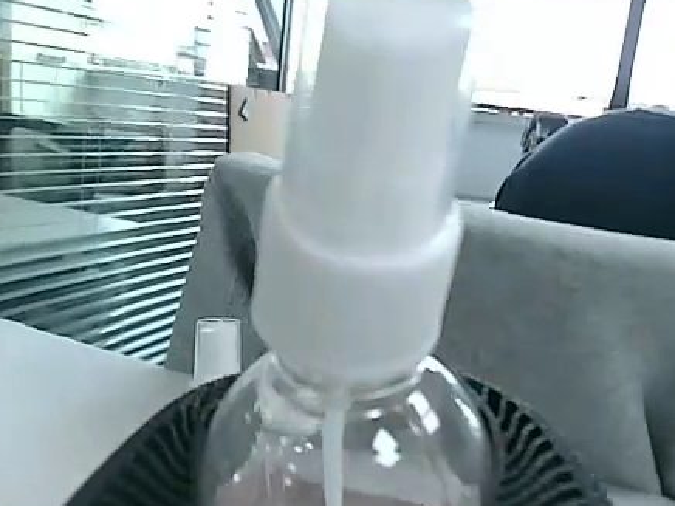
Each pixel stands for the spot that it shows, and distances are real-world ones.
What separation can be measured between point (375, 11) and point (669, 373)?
0.41m

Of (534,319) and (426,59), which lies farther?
(534,319)

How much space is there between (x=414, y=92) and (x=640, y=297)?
0.38 meters

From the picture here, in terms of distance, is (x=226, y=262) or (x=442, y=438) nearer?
(x=442, y=438)

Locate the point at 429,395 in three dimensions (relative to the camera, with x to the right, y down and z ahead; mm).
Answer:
(13, 20, 96)

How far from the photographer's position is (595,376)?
0.44 meters

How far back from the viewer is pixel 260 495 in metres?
0.09

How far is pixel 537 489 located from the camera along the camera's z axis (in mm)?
94

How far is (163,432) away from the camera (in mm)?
104

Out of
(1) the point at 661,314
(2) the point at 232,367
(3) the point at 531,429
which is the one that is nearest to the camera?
(3) the point at 531,429

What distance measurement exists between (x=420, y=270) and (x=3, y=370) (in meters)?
0.56

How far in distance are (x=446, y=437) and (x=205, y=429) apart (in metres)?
0.04

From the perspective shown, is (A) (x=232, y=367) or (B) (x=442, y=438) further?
(A) (x=232, y=367)

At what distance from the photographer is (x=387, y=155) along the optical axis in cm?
7.7

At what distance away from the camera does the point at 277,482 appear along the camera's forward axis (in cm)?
9.4

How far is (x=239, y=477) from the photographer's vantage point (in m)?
0.10

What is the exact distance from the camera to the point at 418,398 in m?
0.10

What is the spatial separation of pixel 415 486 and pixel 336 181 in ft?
0.14

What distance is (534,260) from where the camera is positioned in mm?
413

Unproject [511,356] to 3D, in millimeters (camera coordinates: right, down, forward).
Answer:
(114, 68, 452)

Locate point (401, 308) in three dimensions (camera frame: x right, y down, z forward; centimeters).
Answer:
(0.8, 0.7, 8.3)

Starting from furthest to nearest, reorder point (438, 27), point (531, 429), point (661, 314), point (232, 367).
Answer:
point (661, 314)
point (232, 367)
point (531, 429)
point (438, 27)

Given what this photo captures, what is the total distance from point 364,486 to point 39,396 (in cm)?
49.2
